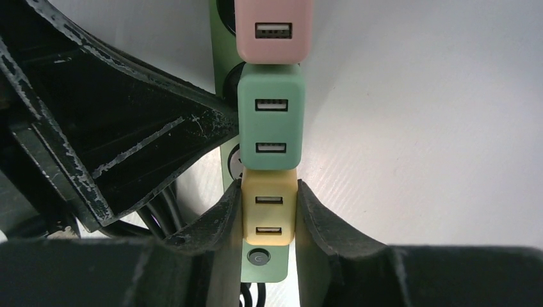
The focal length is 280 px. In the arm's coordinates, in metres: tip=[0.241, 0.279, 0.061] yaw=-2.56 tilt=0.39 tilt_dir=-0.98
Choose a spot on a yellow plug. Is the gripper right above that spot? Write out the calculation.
Yellow plug: pixel (269, 218)
Going straight down, the gripper lands at: (270, 184)
Offset right in the image ~ 0.000 m
Offset up in the image ~ -0.002 m
Image right, in the arm's axes = (cos(yaw), sin(yaw)) = (cos(-2.56), sin(-2.56)) = (-0.836, -0.549)
Image up, in the arm's axes = (-sin(yaw), cos(yaw)) = (0.549, -0.836)
Move = offset right * image right + offset up * image up = 0.000 * (-0.836, -0.549) + (-0.002) * (0.549, -0.836) = (-0.001, 0.002) m
Goal = tip + move = (0.241, 0.279) + (-0.001, 0.002) = (0.240, 0.281) m
Length of the move = sqrt((-0.001)**2 + 0.002**2) = 0.002 m
Lined up (within 0.02 m)? 0.002 < 0.02, so yes
